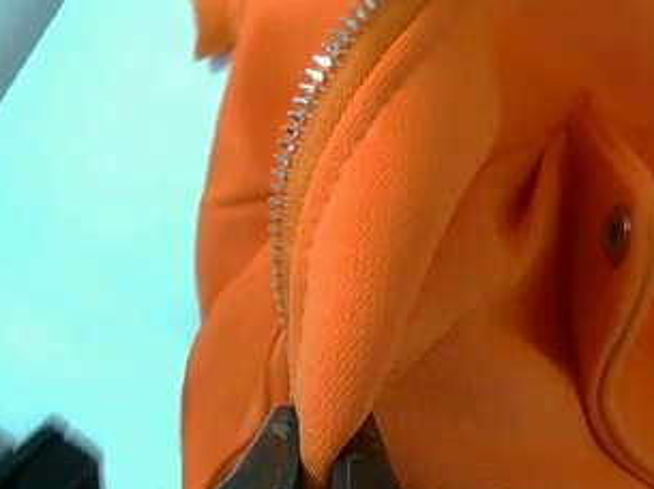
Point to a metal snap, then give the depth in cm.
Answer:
[618,232], 18.1 cm

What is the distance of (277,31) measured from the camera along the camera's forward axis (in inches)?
18.31

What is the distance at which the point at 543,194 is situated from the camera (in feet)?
0.586

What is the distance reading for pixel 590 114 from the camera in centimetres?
18.0

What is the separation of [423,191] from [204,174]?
44.2 centimetres

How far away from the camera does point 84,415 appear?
20.72 inches

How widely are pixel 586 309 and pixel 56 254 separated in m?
0.488

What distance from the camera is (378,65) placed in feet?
0.424

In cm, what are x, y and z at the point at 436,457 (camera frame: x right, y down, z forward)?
(2.1, 4.1, 15.7)

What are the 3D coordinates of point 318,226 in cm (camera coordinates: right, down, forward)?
(-0.1, -0.3, 13.0)

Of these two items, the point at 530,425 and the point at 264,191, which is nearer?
the point at 530,425

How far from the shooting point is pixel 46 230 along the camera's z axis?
626mm

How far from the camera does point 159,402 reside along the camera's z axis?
19.54 inches

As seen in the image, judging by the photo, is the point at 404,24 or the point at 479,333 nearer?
the point at 404,24

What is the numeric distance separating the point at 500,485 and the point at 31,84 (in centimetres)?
64.8

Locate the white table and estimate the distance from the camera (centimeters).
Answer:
(82, 241), 59.8 centimeters

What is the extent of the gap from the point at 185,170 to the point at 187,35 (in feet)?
0.394

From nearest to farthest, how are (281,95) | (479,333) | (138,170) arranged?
(479,333) < (281,95) < (138,170)

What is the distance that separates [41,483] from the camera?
8.57 inches
